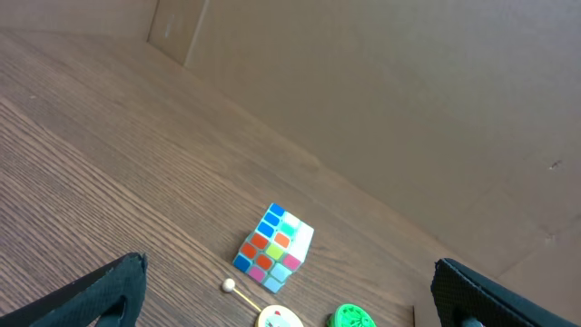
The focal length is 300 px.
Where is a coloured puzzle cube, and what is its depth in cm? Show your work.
Position in the image: (273, 251)
Edge pixels: (255, 279), (297, 218)
Size in pixels = sqrt((297 - 255)^2 + (279 - 218)^2) = 74 px
Actual size ≈ 7.6 cm
Depth = focal length * actual size / size in pixels = 300 * 7.6 / 74 = 30.8 cm
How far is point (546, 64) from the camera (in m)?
0.463
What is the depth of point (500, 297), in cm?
6.8
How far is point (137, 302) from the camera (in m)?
0.091
